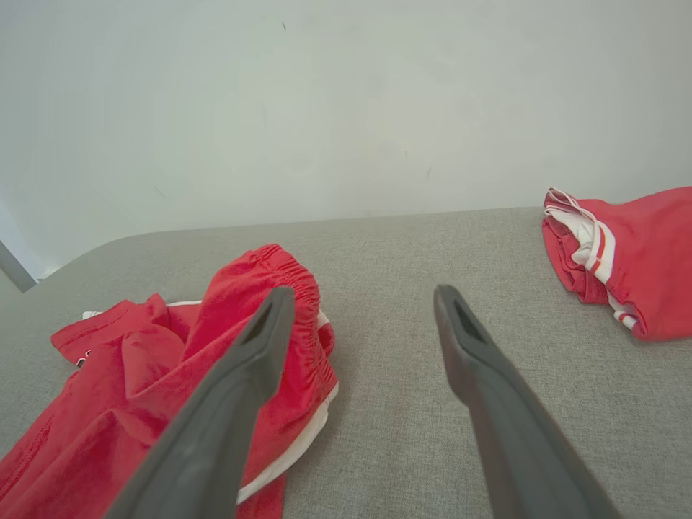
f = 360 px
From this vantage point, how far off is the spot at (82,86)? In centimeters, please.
Close to 67.6 cm.

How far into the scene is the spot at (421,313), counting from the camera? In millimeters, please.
The spot at (421,313) sits about 266 mm away.

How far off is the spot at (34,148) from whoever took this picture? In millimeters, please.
Maybe 815 mm.

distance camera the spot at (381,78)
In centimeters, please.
The spot at (381,78) sits about 49.4 cm away.

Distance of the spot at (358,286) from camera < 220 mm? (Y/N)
N

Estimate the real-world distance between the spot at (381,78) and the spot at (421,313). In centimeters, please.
Roughly 37.2 cm in a straight line.

